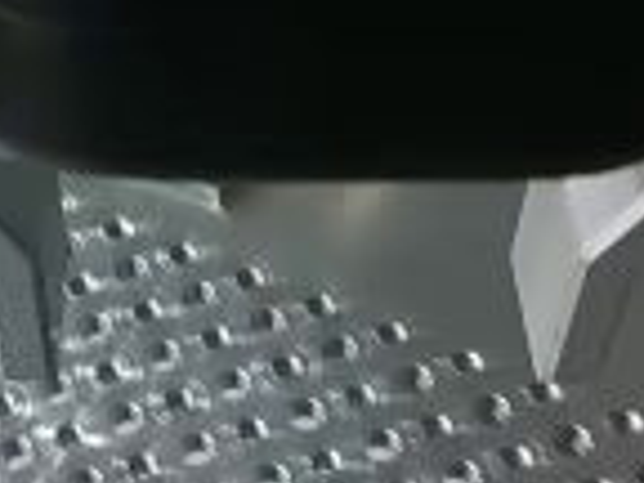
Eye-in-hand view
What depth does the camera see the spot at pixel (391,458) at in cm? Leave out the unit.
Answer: 32.9
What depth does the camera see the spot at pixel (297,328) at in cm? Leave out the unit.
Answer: 34.8
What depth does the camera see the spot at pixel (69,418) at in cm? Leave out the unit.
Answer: 33.3
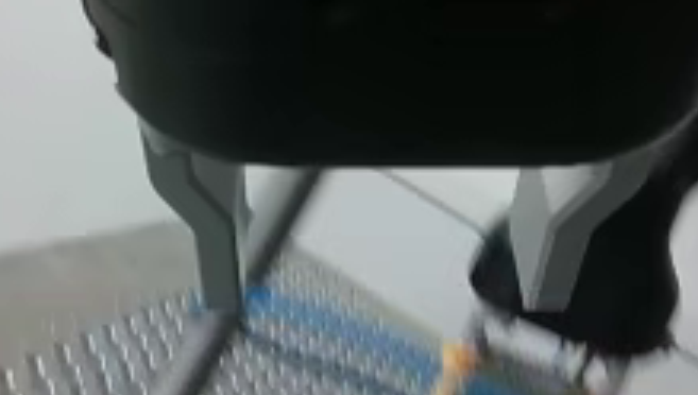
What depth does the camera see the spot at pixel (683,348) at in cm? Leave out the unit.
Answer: 110.6
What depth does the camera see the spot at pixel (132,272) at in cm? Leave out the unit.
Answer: 48.3
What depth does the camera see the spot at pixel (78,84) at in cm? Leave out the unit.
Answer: 123.6
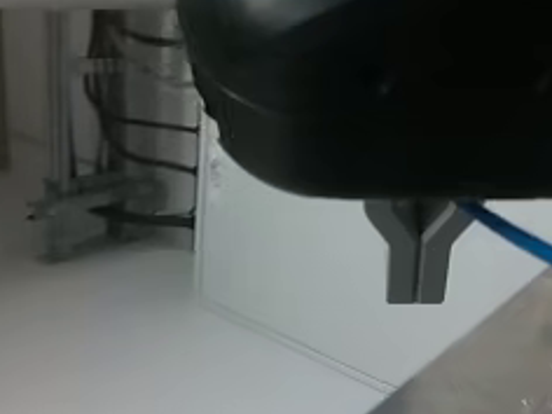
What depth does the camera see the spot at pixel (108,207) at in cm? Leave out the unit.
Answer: 203.2
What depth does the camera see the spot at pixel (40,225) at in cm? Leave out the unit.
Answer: 193.4
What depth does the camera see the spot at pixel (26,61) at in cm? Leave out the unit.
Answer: 232.5
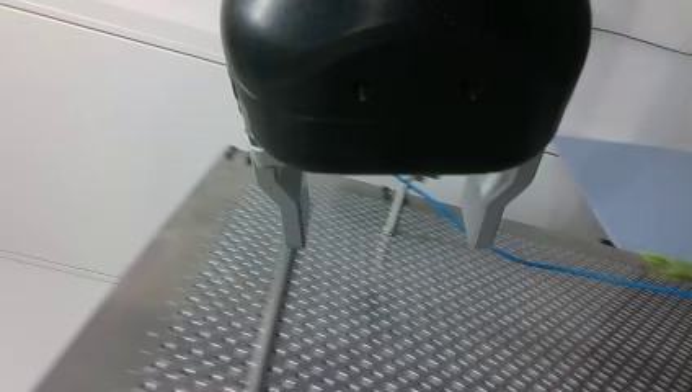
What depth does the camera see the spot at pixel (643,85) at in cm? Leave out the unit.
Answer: 123.5
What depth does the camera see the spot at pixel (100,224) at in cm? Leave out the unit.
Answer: 133.1
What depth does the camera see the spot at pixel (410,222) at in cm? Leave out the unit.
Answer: 69.1
